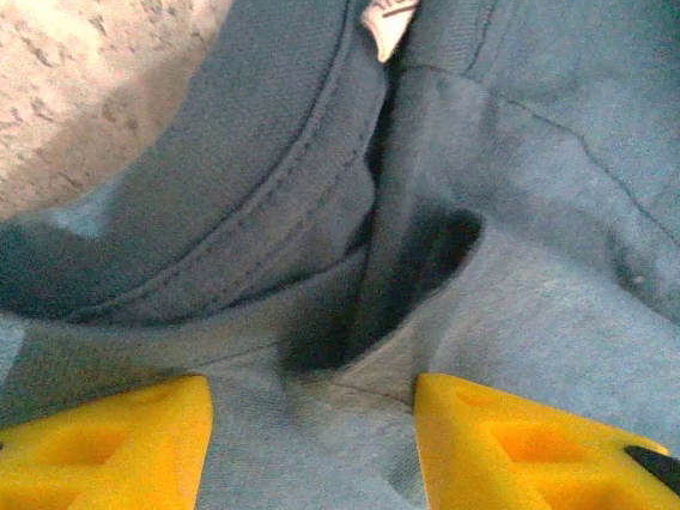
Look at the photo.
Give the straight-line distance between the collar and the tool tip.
4.6cm
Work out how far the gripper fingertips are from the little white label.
7.4cm
